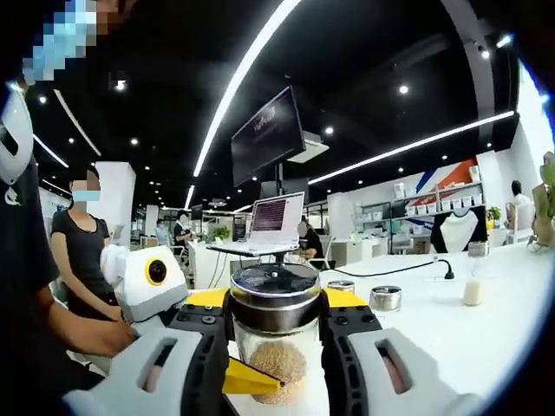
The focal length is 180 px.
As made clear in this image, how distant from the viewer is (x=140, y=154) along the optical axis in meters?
3.745

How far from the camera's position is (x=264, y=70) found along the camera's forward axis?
2.062 metres

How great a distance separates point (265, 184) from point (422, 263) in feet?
6.169

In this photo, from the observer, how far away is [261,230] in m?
0.930

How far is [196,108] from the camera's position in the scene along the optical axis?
263.6 cm

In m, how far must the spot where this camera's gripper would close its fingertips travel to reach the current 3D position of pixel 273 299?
0.051

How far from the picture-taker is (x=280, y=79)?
223.1cm

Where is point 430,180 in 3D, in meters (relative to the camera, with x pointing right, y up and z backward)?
(4.361, 0.764, -3.744)

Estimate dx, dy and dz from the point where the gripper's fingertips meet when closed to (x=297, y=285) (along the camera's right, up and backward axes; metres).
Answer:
(0.000, 0.015, 0.039)

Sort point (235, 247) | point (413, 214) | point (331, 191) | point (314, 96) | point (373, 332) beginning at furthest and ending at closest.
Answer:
point (331, 191), point (413, 214), point (314, 96), point (235, 247), point (373, 332)

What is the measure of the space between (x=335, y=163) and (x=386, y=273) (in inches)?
183.72

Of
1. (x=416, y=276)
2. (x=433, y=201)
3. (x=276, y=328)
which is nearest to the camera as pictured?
(x=276, y=328)

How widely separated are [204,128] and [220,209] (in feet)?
13.075

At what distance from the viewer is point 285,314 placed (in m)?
0.079

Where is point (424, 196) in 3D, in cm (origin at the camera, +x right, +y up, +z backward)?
(408.4, 31.6, -379.7)

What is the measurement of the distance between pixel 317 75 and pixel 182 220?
3.540m

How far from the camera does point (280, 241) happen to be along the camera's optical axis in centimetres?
81.5

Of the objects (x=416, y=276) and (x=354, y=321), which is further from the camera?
(x=416, y=276)

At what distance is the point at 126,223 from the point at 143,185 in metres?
2.188

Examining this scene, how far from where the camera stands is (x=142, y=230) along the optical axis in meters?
5.868

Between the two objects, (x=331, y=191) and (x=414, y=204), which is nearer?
(x=414, y=204)

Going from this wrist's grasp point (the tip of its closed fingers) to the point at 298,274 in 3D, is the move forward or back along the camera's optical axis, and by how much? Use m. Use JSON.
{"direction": "back", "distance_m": 0.025}

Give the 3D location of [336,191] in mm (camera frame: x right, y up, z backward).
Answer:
(2140, 585, -6147)

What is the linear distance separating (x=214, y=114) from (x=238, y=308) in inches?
104.26

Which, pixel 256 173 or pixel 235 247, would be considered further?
pixel 256 173

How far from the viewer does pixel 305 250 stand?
8.218 feet

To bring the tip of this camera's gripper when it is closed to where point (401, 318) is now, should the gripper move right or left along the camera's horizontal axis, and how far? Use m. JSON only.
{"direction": "right", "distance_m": 0.216}
